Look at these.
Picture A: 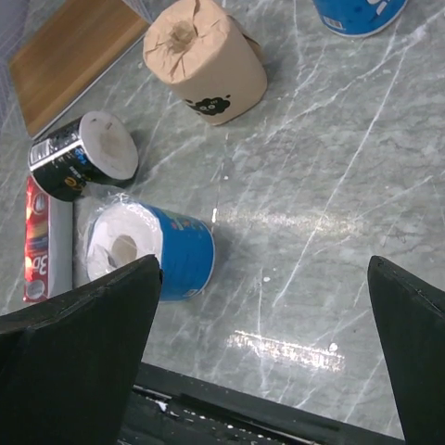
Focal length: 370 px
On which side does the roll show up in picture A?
left
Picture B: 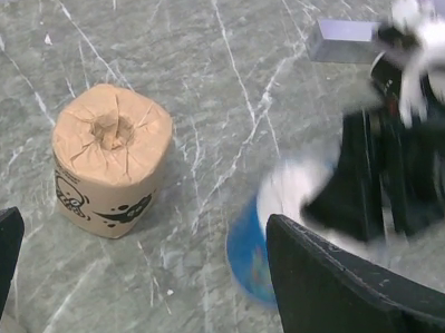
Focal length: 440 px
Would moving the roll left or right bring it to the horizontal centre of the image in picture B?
right
